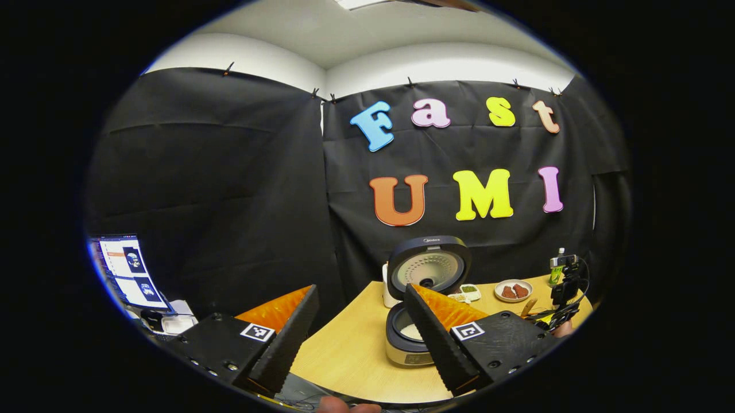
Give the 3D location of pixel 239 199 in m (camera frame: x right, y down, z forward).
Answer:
(-0.530, -0.042, 0.631)

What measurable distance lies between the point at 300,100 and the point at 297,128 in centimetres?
23.4

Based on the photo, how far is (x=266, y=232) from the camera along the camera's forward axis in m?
0.733

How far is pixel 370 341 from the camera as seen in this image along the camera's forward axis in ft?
1.435

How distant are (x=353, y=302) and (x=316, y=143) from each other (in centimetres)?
99.7

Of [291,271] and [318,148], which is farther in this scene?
[318,148]

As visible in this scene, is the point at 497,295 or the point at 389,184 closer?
the point at 497,295

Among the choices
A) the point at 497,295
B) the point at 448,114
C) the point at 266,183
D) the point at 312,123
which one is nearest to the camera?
the point at 497,295

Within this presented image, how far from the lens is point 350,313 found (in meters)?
0.608

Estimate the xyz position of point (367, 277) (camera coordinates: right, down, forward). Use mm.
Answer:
(8, 485, 1050)

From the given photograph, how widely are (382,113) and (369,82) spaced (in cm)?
82.0

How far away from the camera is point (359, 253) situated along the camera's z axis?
106.4 cm

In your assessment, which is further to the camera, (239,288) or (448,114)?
(448,114)

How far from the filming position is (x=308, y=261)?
2.979ft

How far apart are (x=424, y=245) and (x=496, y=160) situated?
31.07 inches

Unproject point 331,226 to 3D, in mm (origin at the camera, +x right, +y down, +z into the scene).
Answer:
(-212, 127, 1081)

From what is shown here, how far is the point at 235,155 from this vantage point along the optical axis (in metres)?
0.601

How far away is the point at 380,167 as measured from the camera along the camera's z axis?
102.4 centimetres

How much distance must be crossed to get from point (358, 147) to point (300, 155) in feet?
1.154

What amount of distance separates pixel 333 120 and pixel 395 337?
130.0cm

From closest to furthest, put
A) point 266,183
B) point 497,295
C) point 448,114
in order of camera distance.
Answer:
point 497,295 → point 266,183 → point 448,114

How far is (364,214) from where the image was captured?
104.2 centimetres

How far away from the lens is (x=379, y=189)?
3.363 ft
